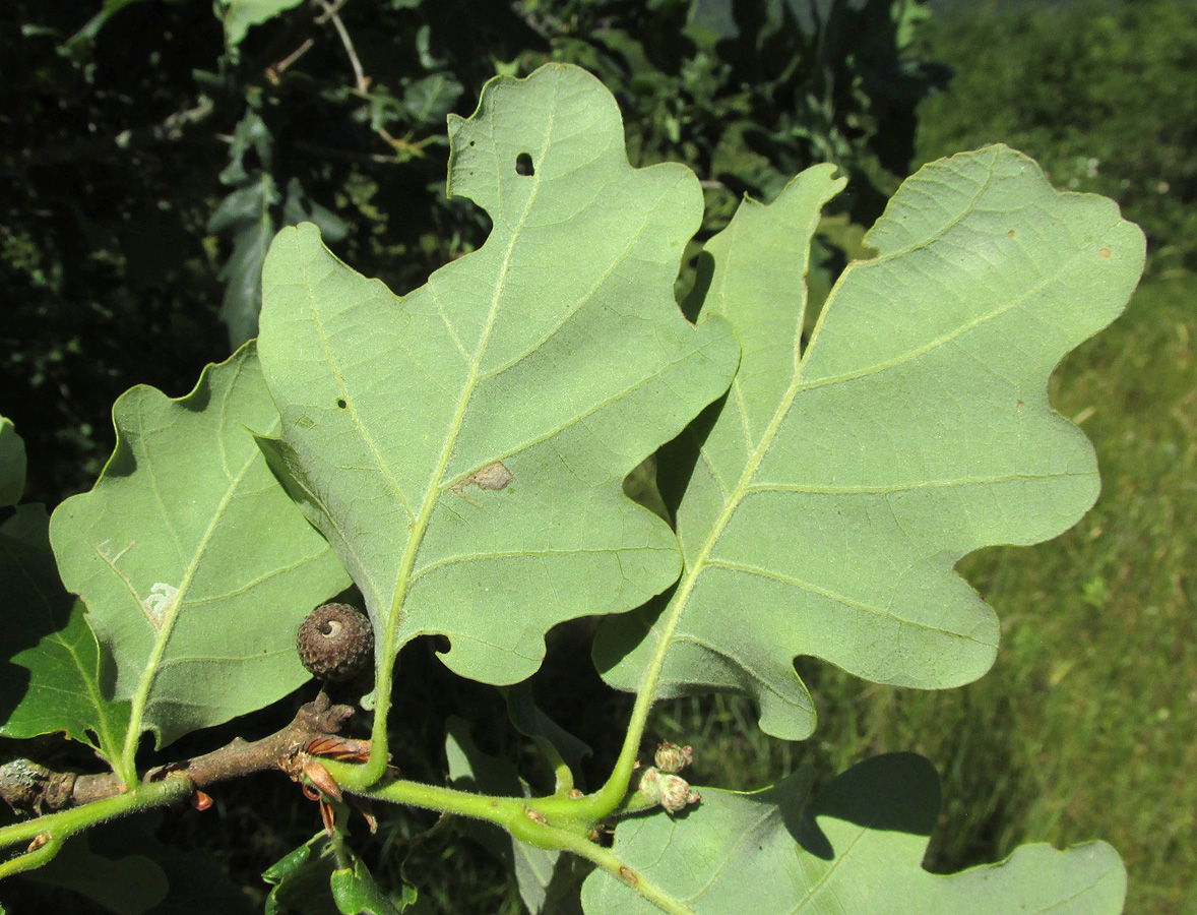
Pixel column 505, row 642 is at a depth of 18.3 centimetres.
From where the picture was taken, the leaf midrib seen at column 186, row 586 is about 19.1 centimetres away.
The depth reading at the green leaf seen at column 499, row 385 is 18.4 centimetres.
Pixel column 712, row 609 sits 18.8 centimetres from the camera.
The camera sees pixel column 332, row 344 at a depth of 18.5 centimetres.
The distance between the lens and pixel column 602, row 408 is 18.3 centimetres.
